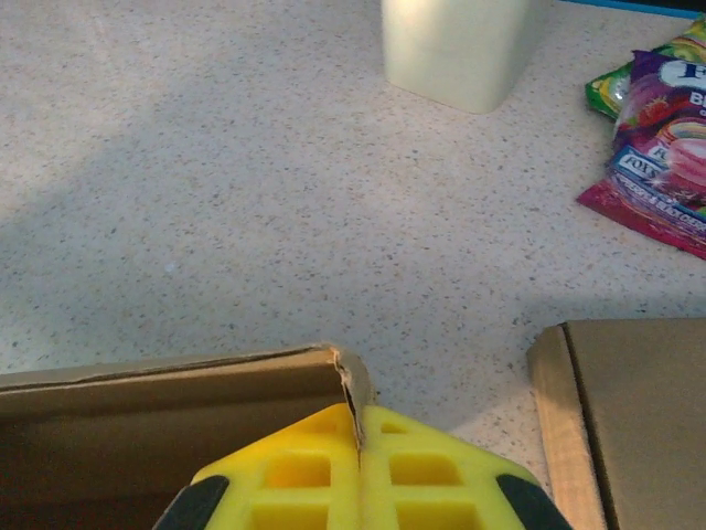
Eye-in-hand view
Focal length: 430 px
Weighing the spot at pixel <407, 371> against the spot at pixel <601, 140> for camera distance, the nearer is the spot at pixel <407, 371>.
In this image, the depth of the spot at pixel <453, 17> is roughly 319 millimetres.
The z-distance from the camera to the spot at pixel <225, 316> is 305 millimetres.
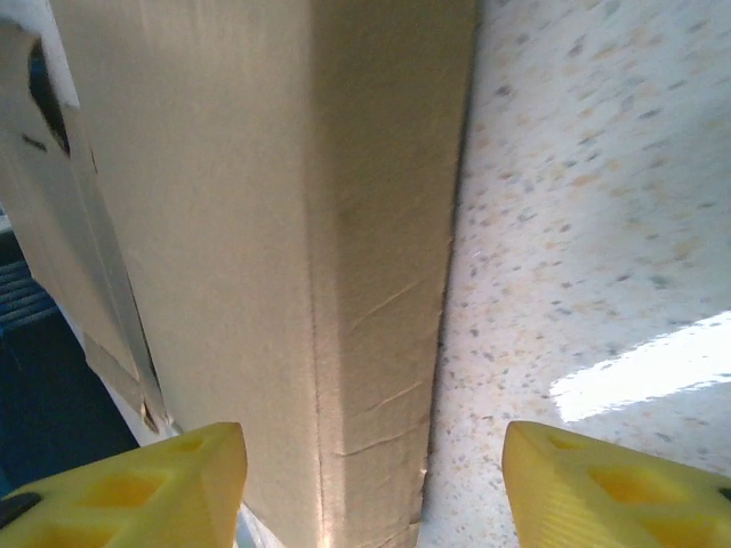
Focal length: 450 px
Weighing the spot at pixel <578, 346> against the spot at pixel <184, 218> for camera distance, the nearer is the spot at pixel <578, 346>.
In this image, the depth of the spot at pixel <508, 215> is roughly 135 millimetres.
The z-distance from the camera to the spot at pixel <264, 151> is 114 millimetres.
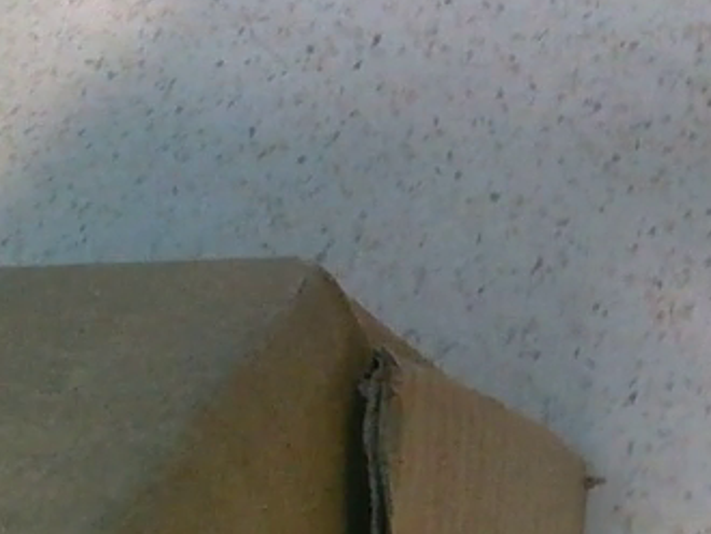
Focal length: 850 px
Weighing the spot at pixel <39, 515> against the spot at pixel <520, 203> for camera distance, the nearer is the spot at pixel <39, 515>.
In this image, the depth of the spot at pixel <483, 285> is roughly 263 millimetres.
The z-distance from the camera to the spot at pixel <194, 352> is 93 millimetres.
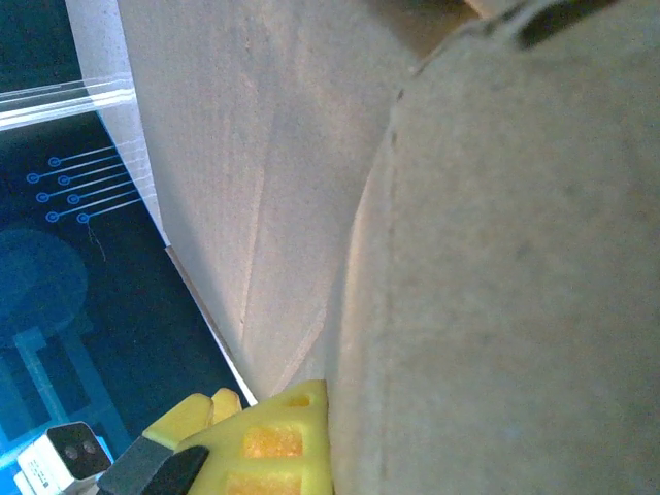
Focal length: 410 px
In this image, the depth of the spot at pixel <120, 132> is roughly 579 millimetres.
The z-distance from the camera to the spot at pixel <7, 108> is 644 millimetres.
